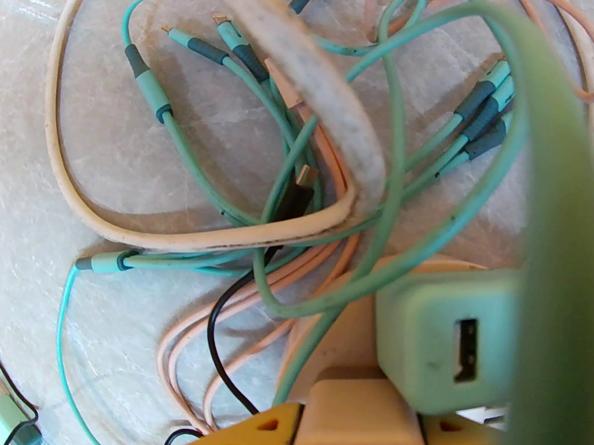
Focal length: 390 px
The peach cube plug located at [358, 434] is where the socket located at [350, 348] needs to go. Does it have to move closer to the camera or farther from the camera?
closer
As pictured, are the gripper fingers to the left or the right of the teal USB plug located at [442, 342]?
left
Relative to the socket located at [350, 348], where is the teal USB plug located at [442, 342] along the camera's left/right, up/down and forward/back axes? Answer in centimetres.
right: 1.6, up: 1.3, back: 3.8
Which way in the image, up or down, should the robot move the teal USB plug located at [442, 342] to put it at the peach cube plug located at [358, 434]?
down
